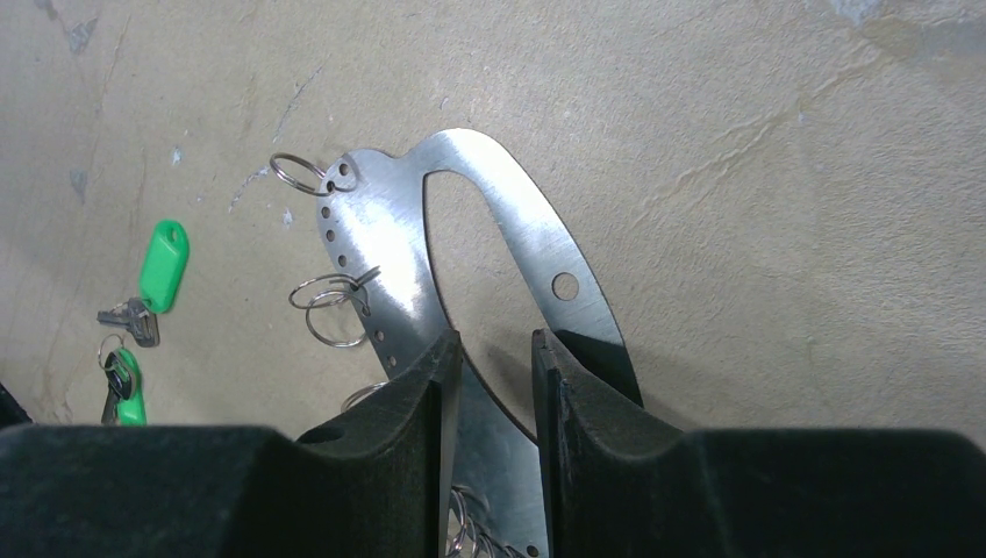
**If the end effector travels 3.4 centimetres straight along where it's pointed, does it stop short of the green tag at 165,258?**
Yes

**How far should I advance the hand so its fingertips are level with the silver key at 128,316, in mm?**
Approx. 63 millimetres.

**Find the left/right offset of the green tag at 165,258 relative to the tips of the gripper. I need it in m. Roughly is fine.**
Best guess: 0.15 metres left.

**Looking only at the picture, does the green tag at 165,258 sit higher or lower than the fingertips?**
In the picture, the green tag at 165,258 appears higher than the fingertips.

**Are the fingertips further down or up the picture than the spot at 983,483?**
The fingertips are further up in the picture.

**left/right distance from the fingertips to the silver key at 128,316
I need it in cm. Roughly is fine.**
Probably 19 centimetres left.

